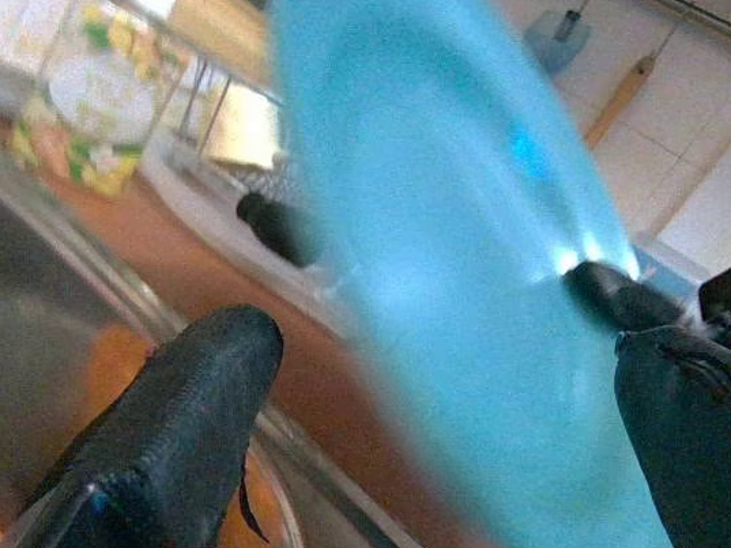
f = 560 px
**depth from camera for the spot at column 364, row 522
No need to be exact.**
24 cm, roughly.

**depth from camera for the spot at column 162, row 234
No need to be exact.**
41 cm, roughly.

**depth from camera for the spot at column 381, row 75
No need to be exact.**
19 cm, roughly.

**depth from camera for the spot at column 539, row 158
No need to be exact.**
24 cm, roughly.

**depth from camera for the soap bottle at column 93, row 106
No need to be exact.**
37 cm, roughly.

**depth from camera for the spot at column 426, row 37
No need to be exact.**
21 cm, roughly.

